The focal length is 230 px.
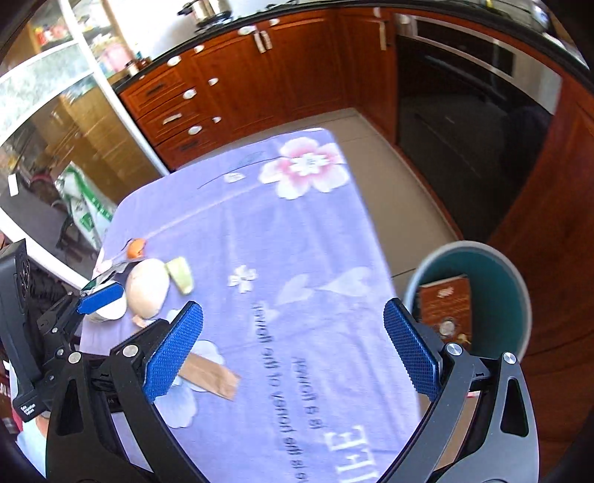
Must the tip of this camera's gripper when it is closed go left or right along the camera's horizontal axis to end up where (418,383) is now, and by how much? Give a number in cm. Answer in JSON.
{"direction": "right", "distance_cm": 4.6}

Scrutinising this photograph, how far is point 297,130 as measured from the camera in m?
1.221

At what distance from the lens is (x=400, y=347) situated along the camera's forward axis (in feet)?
0.279

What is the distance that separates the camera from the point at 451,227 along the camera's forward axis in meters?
0.662

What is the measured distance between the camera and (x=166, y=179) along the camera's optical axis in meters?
0.472

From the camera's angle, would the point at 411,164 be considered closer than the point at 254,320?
No

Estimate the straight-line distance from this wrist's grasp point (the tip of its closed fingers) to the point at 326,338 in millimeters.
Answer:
118

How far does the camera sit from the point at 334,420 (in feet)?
0.558

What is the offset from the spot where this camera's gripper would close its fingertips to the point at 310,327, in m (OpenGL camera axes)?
(0.016, -0.058, -0.102)

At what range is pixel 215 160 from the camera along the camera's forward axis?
454 millimetres

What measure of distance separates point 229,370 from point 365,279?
0.612 feet

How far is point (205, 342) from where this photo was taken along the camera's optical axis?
24.5 centimetres

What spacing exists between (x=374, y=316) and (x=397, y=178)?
0.861 m

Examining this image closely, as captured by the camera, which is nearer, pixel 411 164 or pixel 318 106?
pixel 411 164

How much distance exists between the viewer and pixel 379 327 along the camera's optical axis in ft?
0.699

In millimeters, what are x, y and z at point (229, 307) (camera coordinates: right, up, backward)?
(-80, -84, -265)

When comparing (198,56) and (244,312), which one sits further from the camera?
(198,56)

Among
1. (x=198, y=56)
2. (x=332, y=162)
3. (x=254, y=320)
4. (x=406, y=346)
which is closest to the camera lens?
(x=406, y=346)

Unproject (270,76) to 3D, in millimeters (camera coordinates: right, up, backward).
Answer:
(-128, 855, -975)

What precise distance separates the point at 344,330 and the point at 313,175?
239 millimetres

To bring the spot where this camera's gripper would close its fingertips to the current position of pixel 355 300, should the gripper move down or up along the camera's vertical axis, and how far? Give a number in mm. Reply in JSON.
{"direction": "down", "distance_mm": 30}

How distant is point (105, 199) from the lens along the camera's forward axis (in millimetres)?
833

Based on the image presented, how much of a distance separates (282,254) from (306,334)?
0.107 metres

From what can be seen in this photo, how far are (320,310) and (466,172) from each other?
1.956 feet

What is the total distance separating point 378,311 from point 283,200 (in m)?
0.207

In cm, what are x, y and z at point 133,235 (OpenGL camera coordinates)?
(-34.3, 0.7, -39.7)

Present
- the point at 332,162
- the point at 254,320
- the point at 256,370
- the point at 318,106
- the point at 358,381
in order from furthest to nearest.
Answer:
the point at 318,106 → the point at 332,162 → the point at 254,320 → the point at 256,370 → the point at 358,381
